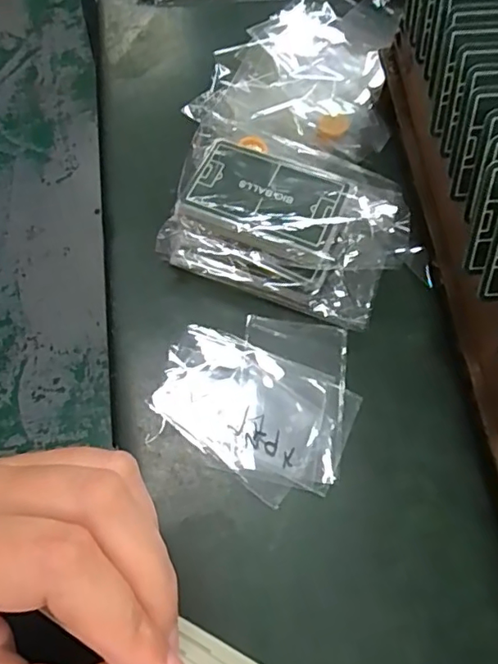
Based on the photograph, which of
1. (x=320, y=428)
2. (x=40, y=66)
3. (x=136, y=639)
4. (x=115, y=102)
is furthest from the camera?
(x=40, y=66)

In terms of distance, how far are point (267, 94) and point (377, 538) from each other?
0.305 meters

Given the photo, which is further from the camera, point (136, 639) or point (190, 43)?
point (190, 43)

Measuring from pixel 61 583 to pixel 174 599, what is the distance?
1.38 inches

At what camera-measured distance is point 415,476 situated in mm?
292

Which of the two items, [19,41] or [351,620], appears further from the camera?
[19,41]

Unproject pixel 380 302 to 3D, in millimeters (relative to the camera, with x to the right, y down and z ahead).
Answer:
(74, -19, 326)

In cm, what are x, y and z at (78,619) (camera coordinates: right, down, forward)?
(-4.2, 6.9, 13.0)

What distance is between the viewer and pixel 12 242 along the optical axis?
119.7cm

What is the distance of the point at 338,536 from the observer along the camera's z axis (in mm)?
279

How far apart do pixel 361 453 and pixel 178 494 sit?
98 mm

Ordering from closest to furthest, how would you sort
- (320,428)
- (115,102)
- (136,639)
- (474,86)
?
(136,639), (474,86), (320,428), (115,102)

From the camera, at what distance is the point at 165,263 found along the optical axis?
33.2 cm

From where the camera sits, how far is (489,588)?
10.79 inches

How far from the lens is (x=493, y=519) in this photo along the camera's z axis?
0.940 ft

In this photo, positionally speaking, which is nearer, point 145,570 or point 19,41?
point 145,570

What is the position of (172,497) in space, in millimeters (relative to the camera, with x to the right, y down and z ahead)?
(-41, 84, 279)

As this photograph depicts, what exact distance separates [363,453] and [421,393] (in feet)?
0.159

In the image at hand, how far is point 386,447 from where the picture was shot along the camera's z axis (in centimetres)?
29.8

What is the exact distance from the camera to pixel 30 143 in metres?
1.346

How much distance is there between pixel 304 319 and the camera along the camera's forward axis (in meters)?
0.317

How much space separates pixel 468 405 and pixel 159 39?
13.86 inches

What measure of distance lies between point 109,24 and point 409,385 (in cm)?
35.9
